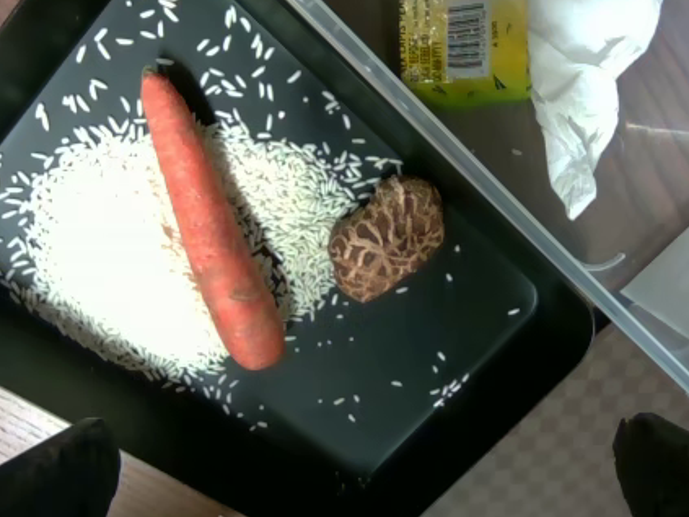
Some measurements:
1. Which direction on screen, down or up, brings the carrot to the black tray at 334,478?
down
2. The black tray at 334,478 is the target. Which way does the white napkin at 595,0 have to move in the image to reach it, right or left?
left
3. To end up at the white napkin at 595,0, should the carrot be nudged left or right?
right
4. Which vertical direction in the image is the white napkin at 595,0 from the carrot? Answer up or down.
up
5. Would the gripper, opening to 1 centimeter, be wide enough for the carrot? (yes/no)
no
